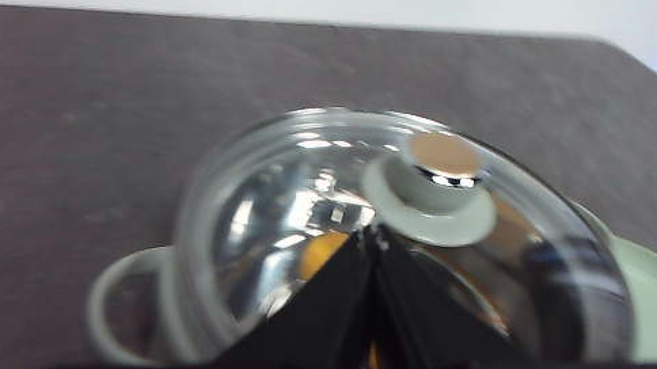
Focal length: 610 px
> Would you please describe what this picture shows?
A pale-handled pot with a clear glass lid and a rounded knob sits on a dark surface, with something orange visible through the glass and the dark gripper in the foreground.
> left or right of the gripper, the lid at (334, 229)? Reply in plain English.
To grasp the lid at (334, 229), the jaws have to slide left.
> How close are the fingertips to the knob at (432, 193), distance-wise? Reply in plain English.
From the fingertips, the distance to the knob at (432, 193) comes to 16 cm.
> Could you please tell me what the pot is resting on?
The pot is resting on a dark brown surface.
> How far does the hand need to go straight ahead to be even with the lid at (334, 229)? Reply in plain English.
The axial distance from the jaws to the lid at (334, 229) is 22 cm.
